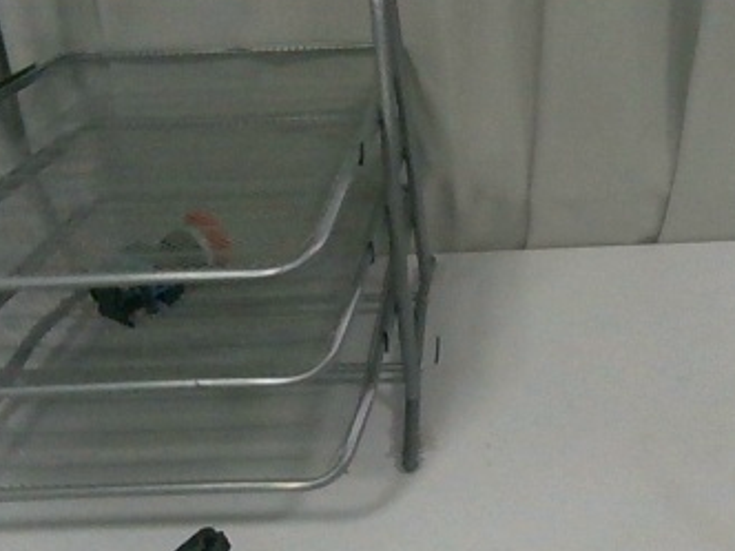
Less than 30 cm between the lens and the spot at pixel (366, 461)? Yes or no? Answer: No
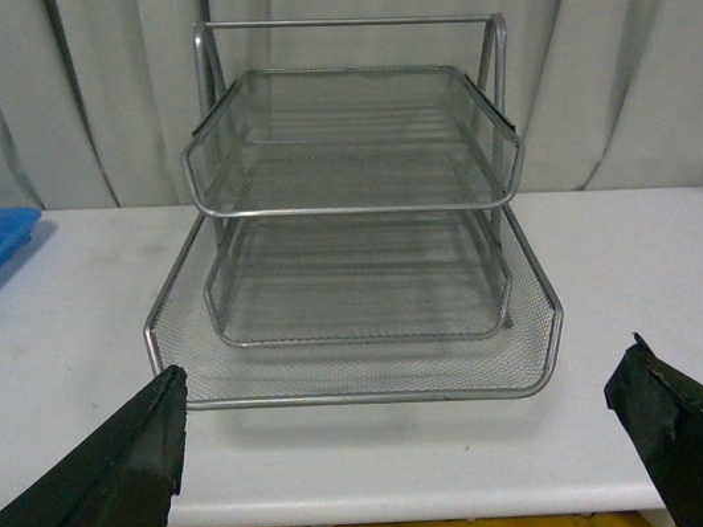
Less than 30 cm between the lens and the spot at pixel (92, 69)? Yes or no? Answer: No
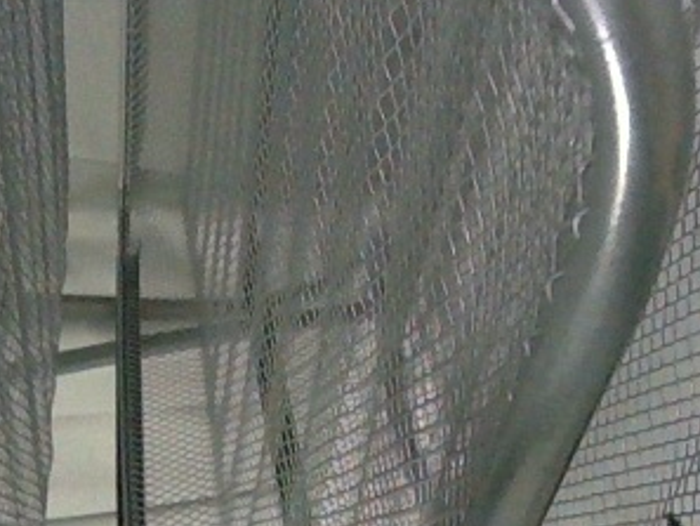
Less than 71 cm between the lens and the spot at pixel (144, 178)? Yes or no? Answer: Yes
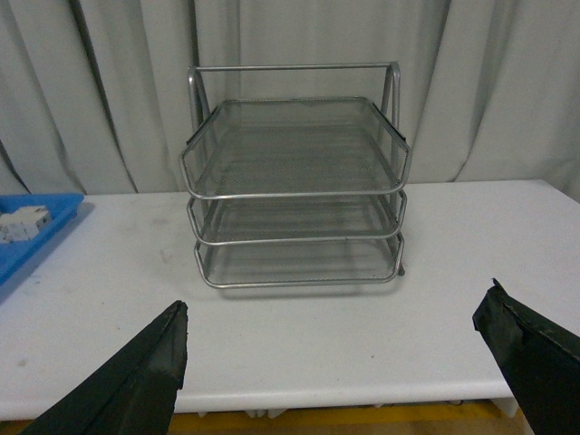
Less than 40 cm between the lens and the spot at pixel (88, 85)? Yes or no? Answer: No
